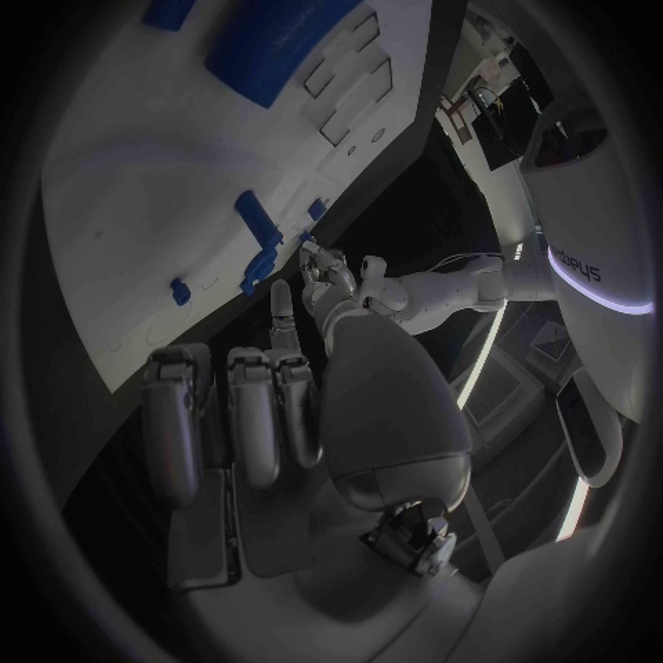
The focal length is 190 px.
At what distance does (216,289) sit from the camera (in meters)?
0.219

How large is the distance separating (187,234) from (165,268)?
0.084 ft

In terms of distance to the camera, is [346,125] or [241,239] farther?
[241,239]

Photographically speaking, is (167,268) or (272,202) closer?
(167,268)

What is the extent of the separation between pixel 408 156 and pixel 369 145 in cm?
37.1

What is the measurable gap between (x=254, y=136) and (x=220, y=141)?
26mm

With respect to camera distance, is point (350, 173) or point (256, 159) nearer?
point (256, 159)

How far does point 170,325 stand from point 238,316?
0.297m

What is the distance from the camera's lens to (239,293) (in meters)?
0.316

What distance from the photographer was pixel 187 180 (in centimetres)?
6.5

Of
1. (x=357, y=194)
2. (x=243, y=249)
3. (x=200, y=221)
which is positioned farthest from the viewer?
(x=357, y=194)

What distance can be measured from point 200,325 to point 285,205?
0.699 ft

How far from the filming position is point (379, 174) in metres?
0.409

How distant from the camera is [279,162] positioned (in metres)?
0.130

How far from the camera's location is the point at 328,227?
1.558ft

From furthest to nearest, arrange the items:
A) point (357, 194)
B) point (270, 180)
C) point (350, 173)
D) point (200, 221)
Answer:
point (357, 194) > point (350, 173) > point (270, 180) > point (200, 221)

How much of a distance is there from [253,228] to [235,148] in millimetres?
47

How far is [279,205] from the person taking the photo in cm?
19.1

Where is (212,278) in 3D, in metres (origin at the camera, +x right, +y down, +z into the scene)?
(-0.131, -0.048, 0.185)

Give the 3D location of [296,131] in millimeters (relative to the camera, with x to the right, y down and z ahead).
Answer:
(-24, -125, 112)

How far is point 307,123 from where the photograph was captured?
11.2cm

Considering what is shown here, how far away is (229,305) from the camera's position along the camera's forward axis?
1.107 feet

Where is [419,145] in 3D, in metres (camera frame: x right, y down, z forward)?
(0.277, -0.444, 0.409)
